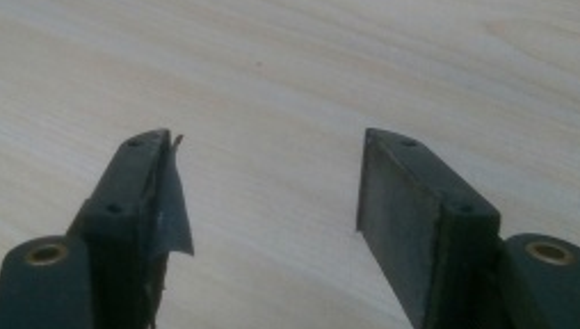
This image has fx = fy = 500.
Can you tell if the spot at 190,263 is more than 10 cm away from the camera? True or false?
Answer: True.
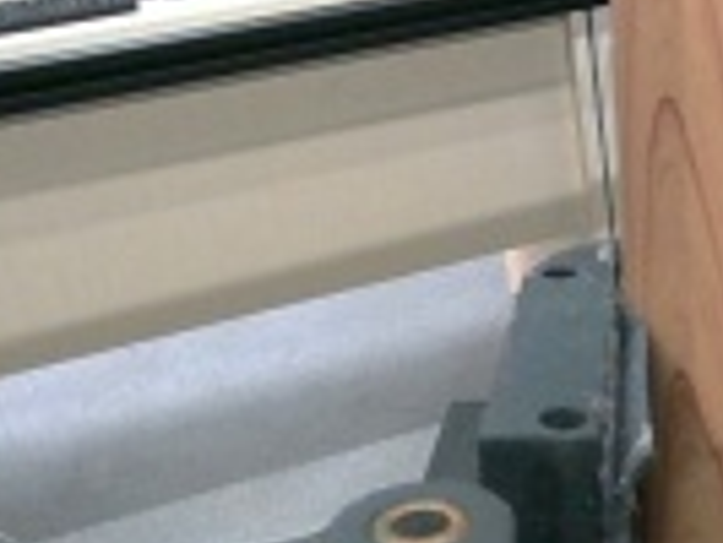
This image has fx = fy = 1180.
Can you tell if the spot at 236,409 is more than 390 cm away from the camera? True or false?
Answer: False.
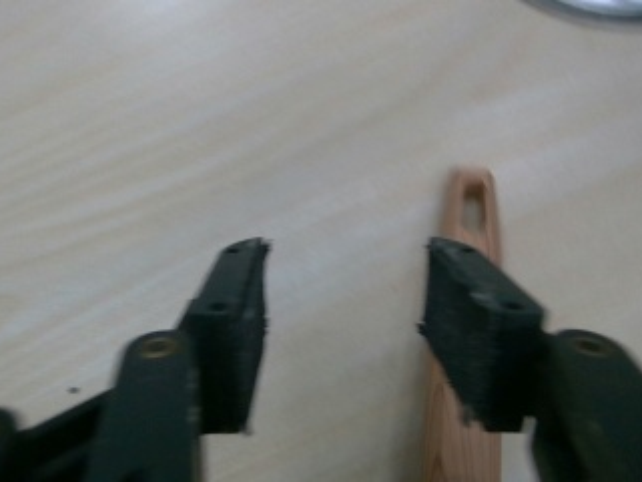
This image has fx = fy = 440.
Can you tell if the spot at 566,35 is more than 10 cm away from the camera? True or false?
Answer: True.
